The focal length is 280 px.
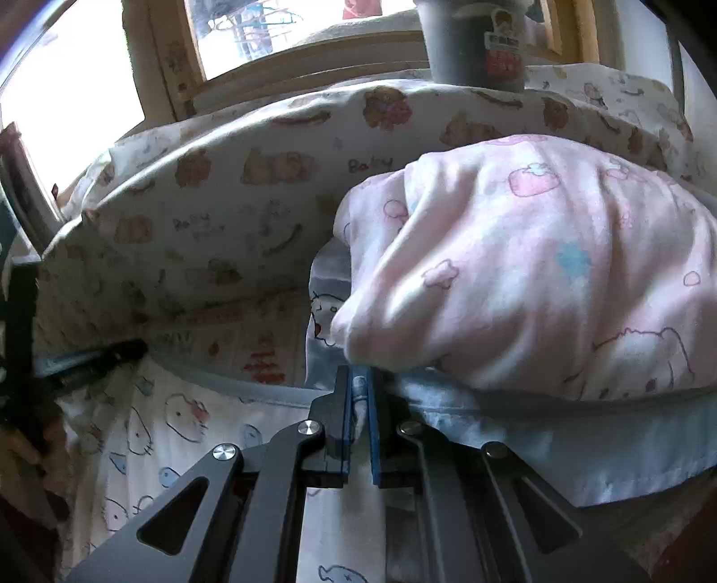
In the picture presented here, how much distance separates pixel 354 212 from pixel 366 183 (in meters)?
0.02

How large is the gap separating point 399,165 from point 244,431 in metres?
0.20

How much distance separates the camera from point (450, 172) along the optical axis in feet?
0.28

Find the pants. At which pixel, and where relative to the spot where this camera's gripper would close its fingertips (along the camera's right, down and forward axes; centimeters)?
[179,425], offset (-13.4, 5.5, 2.8)

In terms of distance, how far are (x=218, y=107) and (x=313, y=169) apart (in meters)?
0.18

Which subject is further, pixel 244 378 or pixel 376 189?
pixel 244 378

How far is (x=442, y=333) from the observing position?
2.51 inches

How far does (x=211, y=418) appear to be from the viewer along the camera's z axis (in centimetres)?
16.1

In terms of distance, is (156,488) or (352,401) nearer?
(352,401)

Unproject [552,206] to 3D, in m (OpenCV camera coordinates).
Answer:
(0.056, -0.028, 0.062)

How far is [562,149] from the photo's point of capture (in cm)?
7.5

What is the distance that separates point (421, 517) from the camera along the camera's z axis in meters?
0.05

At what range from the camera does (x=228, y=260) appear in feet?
0.66

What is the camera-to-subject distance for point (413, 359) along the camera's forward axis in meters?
0.07

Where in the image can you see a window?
(67, 90)

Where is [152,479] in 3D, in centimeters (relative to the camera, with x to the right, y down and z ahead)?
(-15.0, 12.9, 12.6)

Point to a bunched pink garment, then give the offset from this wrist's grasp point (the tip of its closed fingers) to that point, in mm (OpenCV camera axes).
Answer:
(515, 268), offset (37, -45, -70)

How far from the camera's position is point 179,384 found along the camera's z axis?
0.602 feet

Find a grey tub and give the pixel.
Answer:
(471,40)

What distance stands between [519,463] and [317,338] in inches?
4.14

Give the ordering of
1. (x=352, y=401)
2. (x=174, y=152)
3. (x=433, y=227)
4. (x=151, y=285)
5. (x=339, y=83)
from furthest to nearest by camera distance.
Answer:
(x=151, y=285)
(x=339, y=83)
(x=174, y=152)
(x=352, y=401)
(x=433, y=227)
